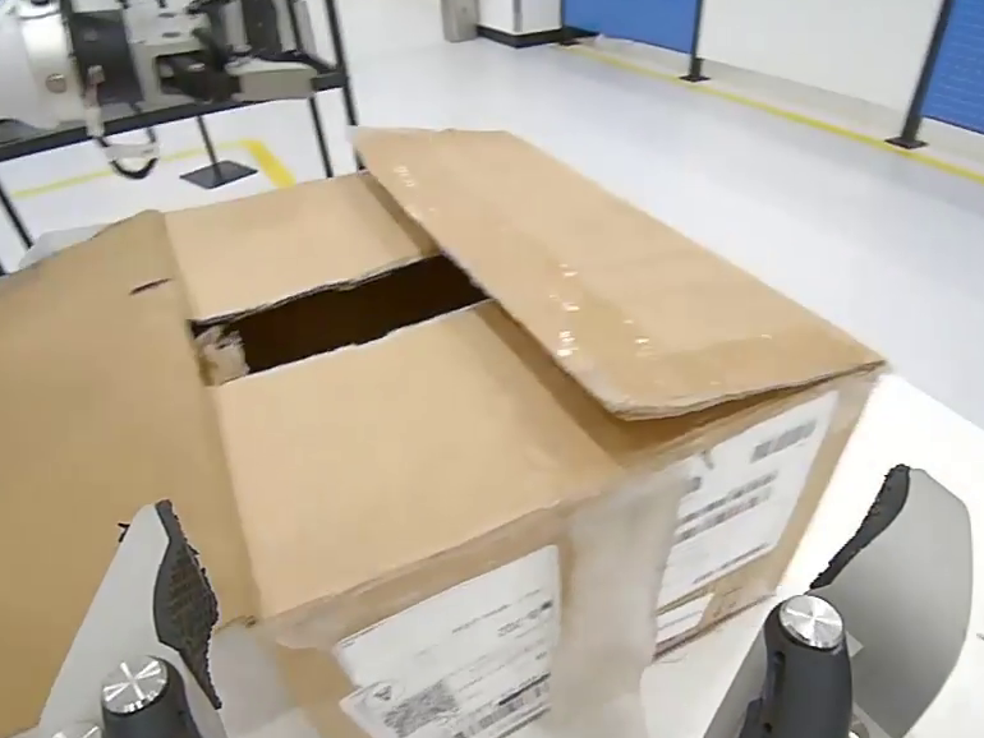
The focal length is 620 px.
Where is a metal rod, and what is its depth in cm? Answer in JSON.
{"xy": [905, 137], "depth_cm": 263.7}
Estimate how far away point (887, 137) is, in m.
2.68
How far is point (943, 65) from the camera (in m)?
2.39
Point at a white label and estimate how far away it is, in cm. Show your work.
Location: (456, 670)
Opposite edges: (356, 723), (559, 621)
Size in pixels = √((559 − 356)² + (723 − 621)²) = 227 px
Real size ≈ 7.8 cm
Depth = focal length × real size / size in pixels = 620 × 7.8 / 227 = 21.3 cm
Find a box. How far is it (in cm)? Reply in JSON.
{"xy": [456, 421], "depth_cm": 20.5}
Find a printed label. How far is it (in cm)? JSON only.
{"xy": [672, 623], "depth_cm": 29.6}
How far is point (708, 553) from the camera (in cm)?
26.0
